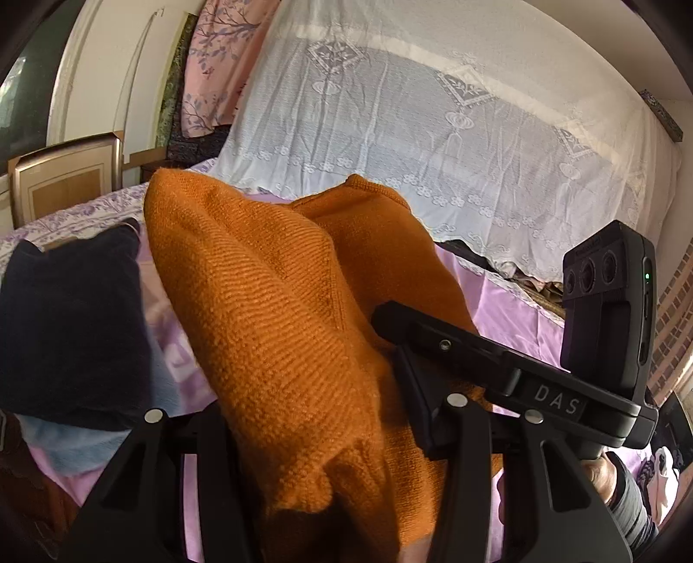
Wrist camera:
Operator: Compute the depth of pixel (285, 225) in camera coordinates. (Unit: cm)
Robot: 11.4 centimetres.
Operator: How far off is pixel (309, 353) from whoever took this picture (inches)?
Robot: 3.1 inches.
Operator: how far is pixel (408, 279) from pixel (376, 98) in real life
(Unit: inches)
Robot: 32.5 inches.
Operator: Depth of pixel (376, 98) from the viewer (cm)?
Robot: 70.6 centimetres.
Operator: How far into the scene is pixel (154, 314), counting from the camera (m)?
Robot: 0.291 metres.
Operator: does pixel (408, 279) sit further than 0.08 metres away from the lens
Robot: Yes.
